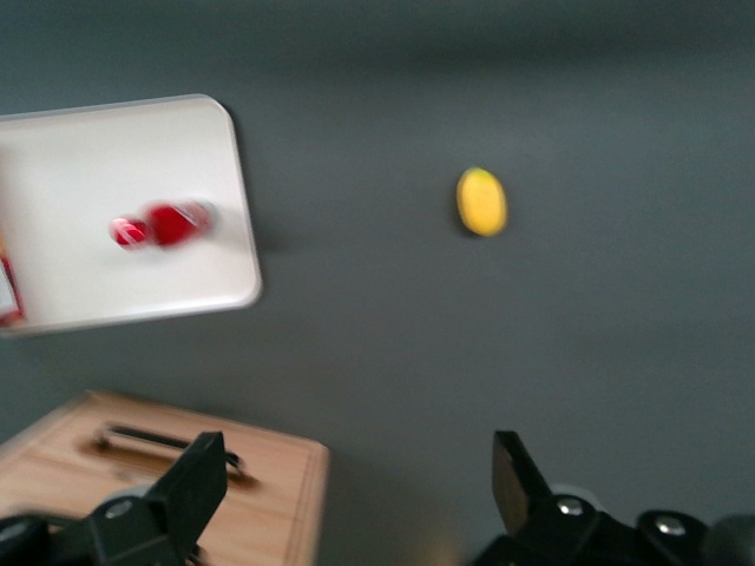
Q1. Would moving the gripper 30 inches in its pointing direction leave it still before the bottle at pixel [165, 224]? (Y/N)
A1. N

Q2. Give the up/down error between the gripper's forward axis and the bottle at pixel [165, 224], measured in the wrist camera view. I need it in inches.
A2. up: 2.9

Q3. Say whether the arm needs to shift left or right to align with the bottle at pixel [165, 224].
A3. left

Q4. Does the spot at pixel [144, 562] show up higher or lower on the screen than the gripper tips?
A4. lower

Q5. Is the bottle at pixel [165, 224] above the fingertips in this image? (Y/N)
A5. Y

